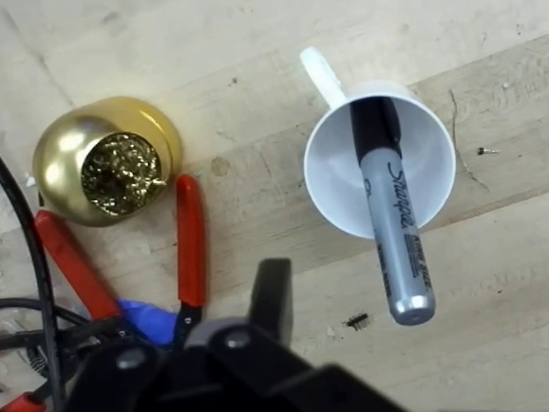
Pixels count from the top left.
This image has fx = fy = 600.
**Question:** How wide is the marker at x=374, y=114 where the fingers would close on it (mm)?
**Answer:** 20 millimetres

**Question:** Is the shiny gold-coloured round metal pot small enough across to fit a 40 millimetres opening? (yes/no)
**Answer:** No

